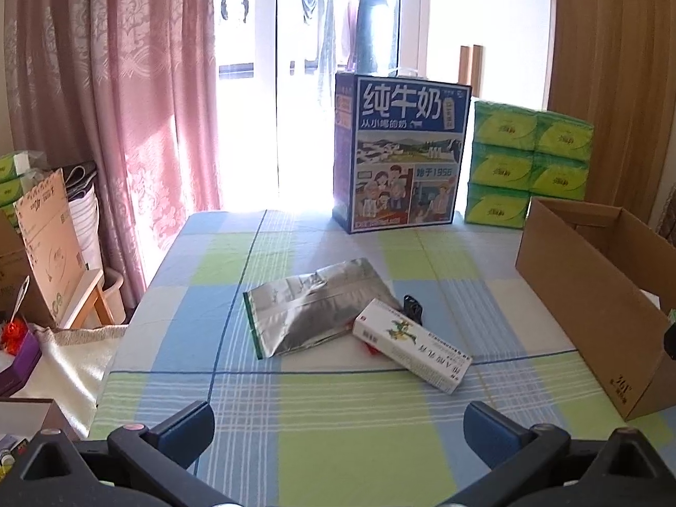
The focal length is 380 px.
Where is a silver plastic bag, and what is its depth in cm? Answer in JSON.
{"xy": [309, 309], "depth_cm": 42.2}
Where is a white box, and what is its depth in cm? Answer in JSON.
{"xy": [405, 342], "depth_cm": 38.6}
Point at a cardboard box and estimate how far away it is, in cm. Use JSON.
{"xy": [588, 260], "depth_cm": 39.4}
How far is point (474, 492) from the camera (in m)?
0.066
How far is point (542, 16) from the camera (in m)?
0.570
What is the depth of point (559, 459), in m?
0.079
